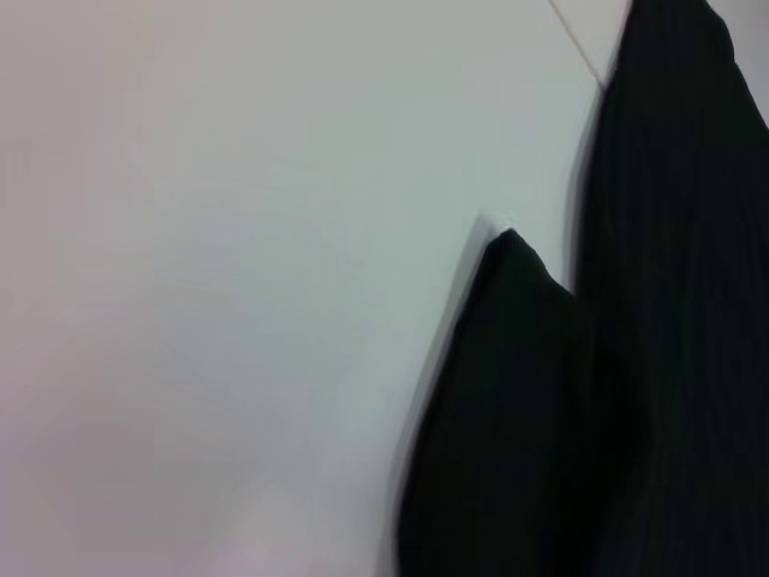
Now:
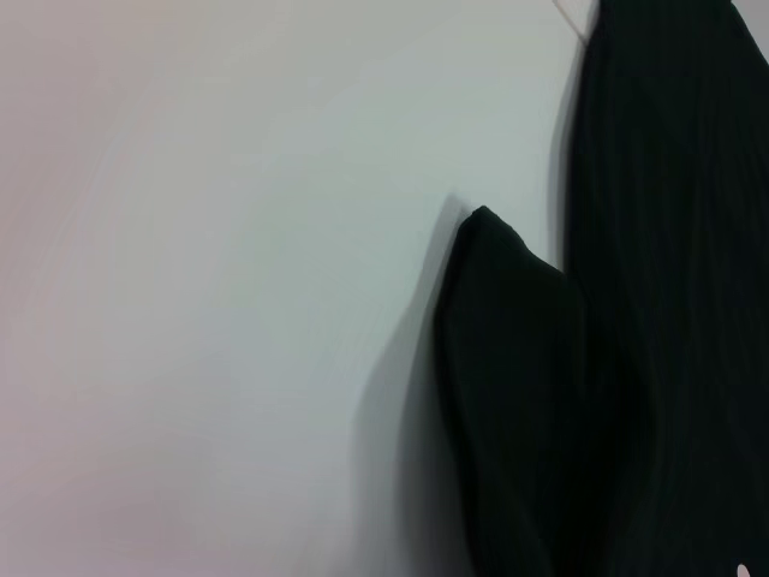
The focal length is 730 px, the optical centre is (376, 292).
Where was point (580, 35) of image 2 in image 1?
[600, 81]
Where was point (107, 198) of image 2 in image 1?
[198, 185]
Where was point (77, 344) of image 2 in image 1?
[168, 311]
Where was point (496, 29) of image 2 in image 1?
[527, 69]
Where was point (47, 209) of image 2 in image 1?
[150, 189]
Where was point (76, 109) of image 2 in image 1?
[177, 104]
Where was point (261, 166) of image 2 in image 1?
[324, 171]
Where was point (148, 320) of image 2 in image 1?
[225, 297]
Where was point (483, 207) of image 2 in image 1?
[511, 230]
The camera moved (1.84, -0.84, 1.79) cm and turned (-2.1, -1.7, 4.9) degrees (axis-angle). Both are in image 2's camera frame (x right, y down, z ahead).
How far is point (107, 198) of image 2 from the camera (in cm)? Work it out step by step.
Match in image 1: (198, 185)
Lens distortion: small
Without the rotation = (198, 185) rotated by (2.1, 1.7, -4.9) degrees = (210, 173)
Disparity in x = 210 - 107 = 103 px
Pixels from centre = 210 - 376 = -166 px
Depth = (focal length * move right - pixels from centre * move ahead) / disparity = (730 * 1.84 - (-166) * 1.79) / 103 = (1343.2 - (-297.14)) / 103 = 1640.34 / 103 = 15.9 cm
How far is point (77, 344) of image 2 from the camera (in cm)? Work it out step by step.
Match in image 1: (168, 311)
Lens distortion: small
Without the rotation = (168, 311) rotated by (2.1, 1.7, -4.9) degrees = (193, 301)
Disparity in x = 193 - 77 = 116 px
Pixels from centre = 193 - 376 = -183 px
Depth = (focal length * move right - pixels from centre * move ahead) / disparity = (730 * 1.84 - (-183) * 1.79) / 116 = (1343.2 - (-327.57)) / 116 = 1670.77 / 116 = 14.4 cm
